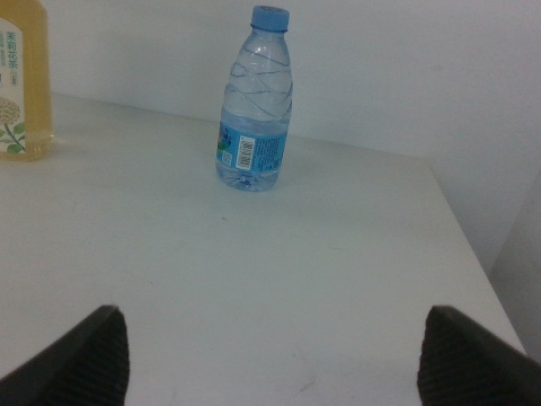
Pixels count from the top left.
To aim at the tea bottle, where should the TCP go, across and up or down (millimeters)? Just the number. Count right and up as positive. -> (-215, +15)
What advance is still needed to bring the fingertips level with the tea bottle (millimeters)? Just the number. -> 339
